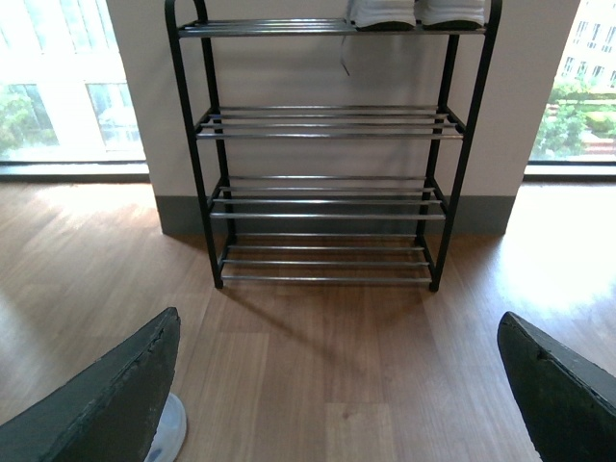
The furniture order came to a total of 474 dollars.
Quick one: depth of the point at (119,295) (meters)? It's 0.874m away.
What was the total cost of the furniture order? The furniture order cost 474 dollars in total.
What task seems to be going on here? Tidying items onto a rack
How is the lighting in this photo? Bright daylight comes in through the windows on both sides, leaving the view outside washed out.
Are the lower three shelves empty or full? Empty
